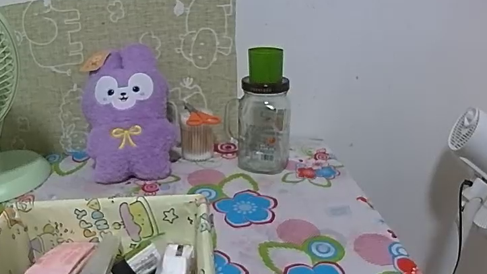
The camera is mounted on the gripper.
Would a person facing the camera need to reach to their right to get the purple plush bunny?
yes
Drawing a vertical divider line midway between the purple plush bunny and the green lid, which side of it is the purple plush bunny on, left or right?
left
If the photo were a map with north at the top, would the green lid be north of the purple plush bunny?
yes
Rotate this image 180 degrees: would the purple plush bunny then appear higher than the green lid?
yes
